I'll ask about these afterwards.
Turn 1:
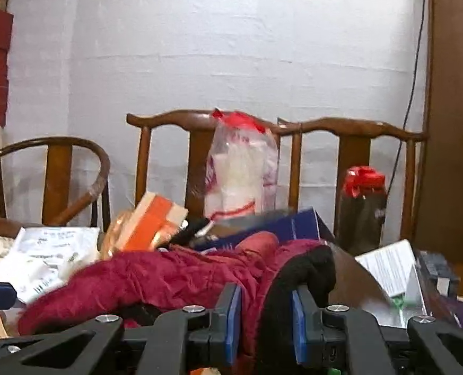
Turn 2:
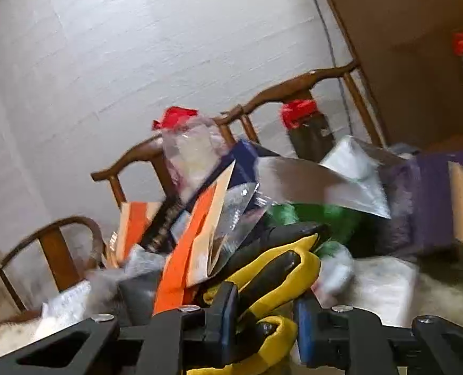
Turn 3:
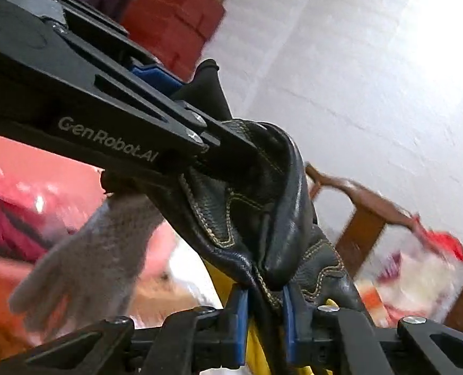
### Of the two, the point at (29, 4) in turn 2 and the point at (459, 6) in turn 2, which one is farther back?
The point at (29, 4) in turn 2.

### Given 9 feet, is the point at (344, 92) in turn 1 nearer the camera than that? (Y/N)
Y.

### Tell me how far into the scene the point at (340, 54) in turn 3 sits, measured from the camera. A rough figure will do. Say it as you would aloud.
Five feet.

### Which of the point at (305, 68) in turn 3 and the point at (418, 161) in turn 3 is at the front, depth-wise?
The point at (418, 161) in turn 3.

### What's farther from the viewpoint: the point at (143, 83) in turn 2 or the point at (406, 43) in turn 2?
The point at (143, 83) in turn 2.

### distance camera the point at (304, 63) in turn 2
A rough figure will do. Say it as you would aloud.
Five feet.

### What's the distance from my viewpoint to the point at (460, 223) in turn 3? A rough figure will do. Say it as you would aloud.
Four feet.

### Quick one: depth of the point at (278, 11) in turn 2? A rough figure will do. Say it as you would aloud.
Five feet.

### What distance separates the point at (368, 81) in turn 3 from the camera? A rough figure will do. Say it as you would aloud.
Five feet.

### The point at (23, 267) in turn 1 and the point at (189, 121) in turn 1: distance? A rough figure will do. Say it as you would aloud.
Two feet.

